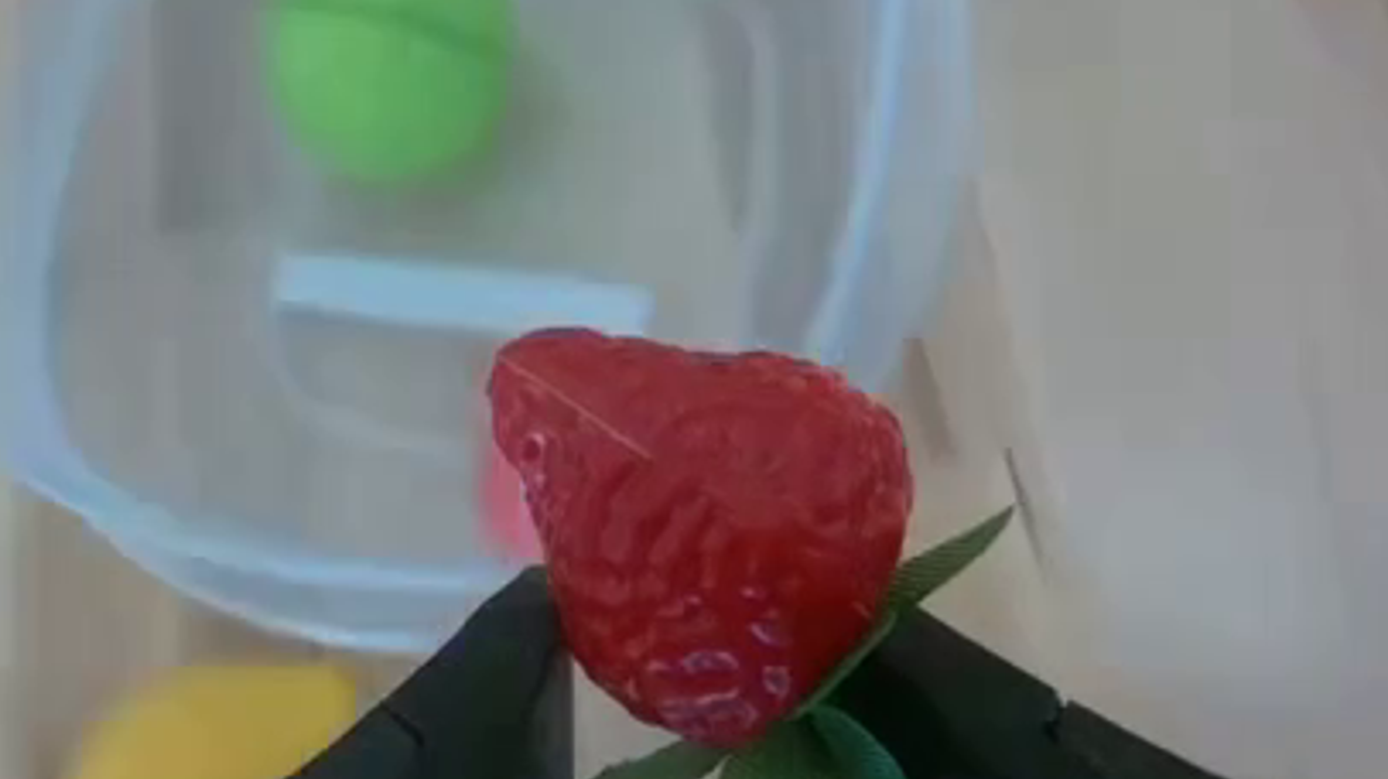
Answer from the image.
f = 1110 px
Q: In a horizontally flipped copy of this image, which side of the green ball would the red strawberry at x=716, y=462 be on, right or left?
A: left
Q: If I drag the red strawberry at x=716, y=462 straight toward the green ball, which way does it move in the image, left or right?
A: left
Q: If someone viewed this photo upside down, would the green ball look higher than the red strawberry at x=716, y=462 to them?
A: no
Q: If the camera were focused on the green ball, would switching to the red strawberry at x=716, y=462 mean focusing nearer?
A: yes
